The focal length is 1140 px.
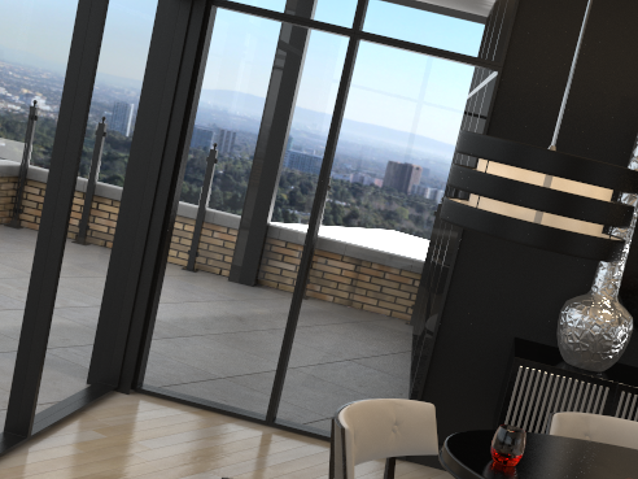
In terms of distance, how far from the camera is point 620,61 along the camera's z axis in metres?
5.57

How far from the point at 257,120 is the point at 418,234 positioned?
0.99 m

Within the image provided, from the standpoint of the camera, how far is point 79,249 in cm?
513

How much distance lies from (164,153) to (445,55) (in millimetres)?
1475

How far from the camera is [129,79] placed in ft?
17.3

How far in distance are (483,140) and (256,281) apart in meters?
2.93

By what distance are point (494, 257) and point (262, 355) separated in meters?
1.30

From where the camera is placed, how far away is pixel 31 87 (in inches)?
169

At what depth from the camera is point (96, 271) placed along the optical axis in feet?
17.8

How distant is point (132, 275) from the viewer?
5882 millimetres

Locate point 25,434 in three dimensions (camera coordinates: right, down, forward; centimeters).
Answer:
(-125, 83, 486)

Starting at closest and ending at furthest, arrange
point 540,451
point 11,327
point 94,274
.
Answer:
point 540,451 → point 11,327 → point 94,274

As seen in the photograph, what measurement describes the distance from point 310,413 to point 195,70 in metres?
1.83

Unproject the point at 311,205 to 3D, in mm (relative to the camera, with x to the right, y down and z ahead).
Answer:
(-35, -167, 5853)

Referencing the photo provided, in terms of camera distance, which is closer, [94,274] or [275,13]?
[94,274]

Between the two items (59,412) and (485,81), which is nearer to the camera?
(59,412)

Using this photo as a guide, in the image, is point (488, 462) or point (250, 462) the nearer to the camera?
point (488, 462)

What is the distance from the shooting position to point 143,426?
5.47m

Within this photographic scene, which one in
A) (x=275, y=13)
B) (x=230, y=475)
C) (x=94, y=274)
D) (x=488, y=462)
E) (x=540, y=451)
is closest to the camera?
(x=488, y=462)

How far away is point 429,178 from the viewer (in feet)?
18.9

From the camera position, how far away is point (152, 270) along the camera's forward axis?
5878mm

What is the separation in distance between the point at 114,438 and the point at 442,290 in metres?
1.79

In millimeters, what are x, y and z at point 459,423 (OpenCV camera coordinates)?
(725, 948, 5820)
